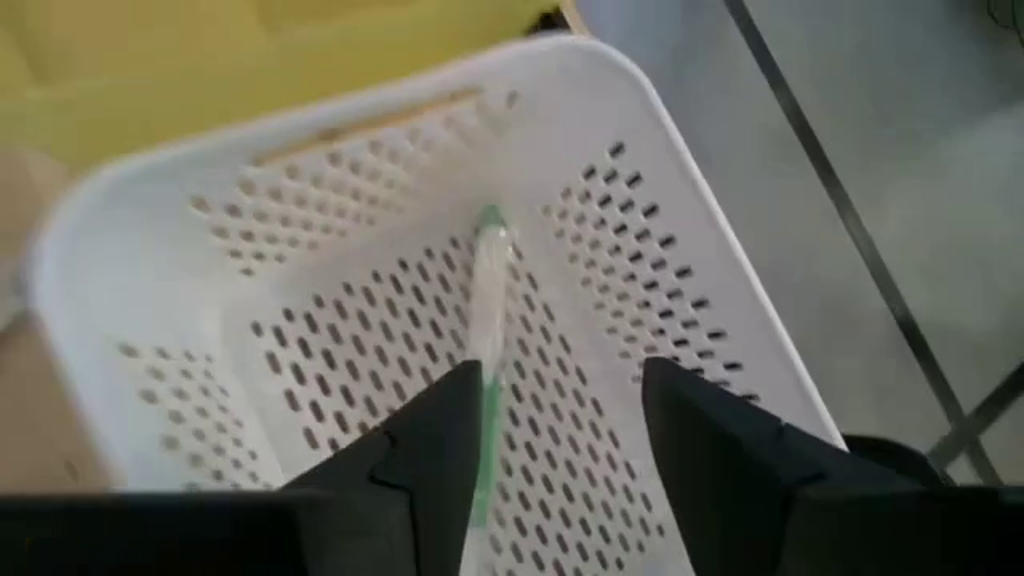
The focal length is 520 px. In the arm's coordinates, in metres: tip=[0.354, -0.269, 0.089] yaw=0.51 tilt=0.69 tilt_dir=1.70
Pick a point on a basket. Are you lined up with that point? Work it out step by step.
Basket: pixel (320, 191)
Going straight down, the gripper lands at: (477, 401)
Error right in the image ≈ -0.057 m
Error up in the image ≈ 0.051 m
Image right, in the arm's axes = (cos(yaw), sin(yaw)) = (cos(0.51), sin(0.51)) = (0.873, 0.488)
Image up, in the arm's axes = (-sin(yaw), cos(yaw)) = (-0.488, 0.873)
Move = error right * image right + error up * image up = -0.057 * (0.873, 0.488) + 0.051 * (-0.488, 0.873) = (-0.075, 0.017) m
Target = tip + move = (0.354, -0.269) + (-0.075, 0.017) = (0.279, -0.252) m
Length of the move = sqrt((-0.075)^2 + 0.017^2) = 0.077 m
Lined up (within 0.02 m)? 0.077 >= 0.02, so no
